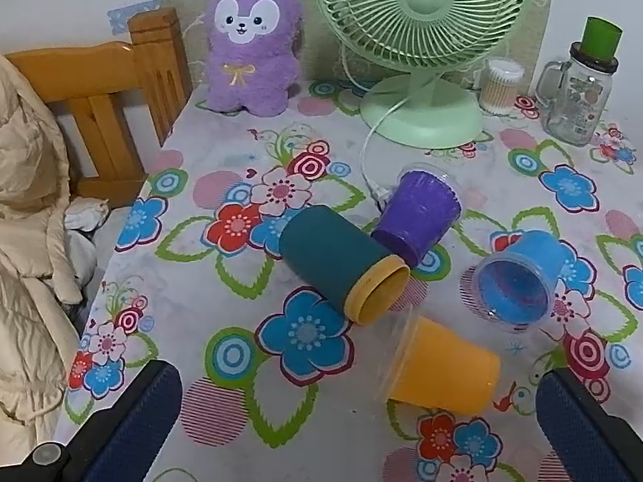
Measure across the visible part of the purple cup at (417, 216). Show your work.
True span ≈ 6.1 cm
Opposite edges: (391, 196), (443, 236)
Apparent span = √((443 − 391)² + (236 − 196)²) = 66 px
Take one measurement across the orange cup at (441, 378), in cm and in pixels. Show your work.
True span ≈ 5.7 cm
Opposite edges: (430, 409), (459, 335)
Apparent span = √((459 − 430)² + (409 − 335)²) = 79 px
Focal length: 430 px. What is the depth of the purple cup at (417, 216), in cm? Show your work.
Distance = focal length × true span / apparent span = 430 × 6.1 / 66 = 39.7 cm
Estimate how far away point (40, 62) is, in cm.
52.4
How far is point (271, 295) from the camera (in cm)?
38.4
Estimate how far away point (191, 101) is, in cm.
60.0
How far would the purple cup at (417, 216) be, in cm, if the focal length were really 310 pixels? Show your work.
Distance = focal length × true span / apparent span = 310 × 6.1 / 66 = 28.7 cm
